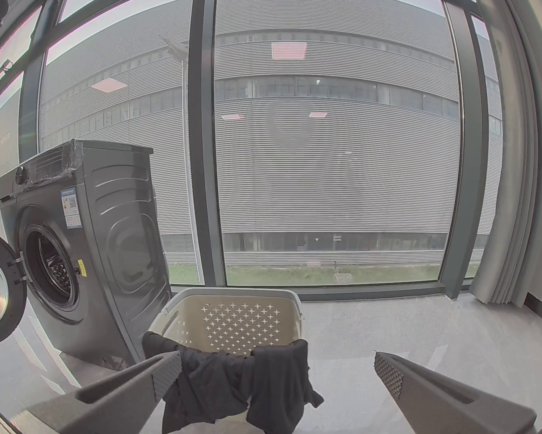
Point (134, 299) lies at roughly 62.2 centimeters from the camera.
Relative to the basket @ (236, 319), point (207, 93) is further back by 30.5 centimeters.
The estimated depth of point (196, 410) from the camera is 34.4 centimeters.
Along the camera's viewing axis, point (391, 336) is 77.3 centimeters out.
The camera depth at point (210, 207) is 99.2 centimeters.
The distance between the camera and point (385, 189) comes out to 105.7 centimeters.
The distance between the camera and point (439, 266) comes out to 113.0 centimeters.
